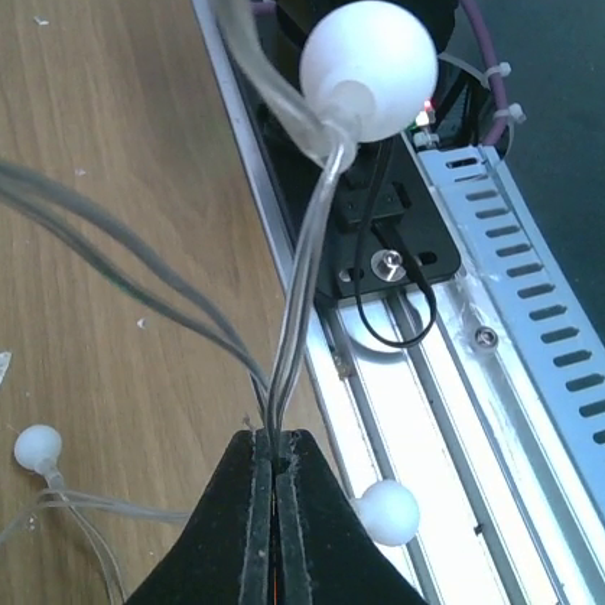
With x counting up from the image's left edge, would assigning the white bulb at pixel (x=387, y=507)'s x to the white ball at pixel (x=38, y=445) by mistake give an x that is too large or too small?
too large
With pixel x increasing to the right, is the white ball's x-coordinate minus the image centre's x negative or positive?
negative
